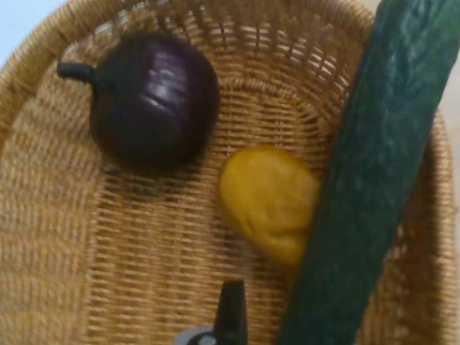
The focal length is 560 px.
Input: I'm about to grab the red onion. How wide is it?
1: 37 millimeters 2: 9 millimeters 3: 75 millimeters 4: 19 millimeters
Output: 3
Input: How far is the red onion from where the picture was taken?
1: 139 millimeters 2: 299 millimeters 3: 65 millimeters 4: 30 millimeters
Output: 2
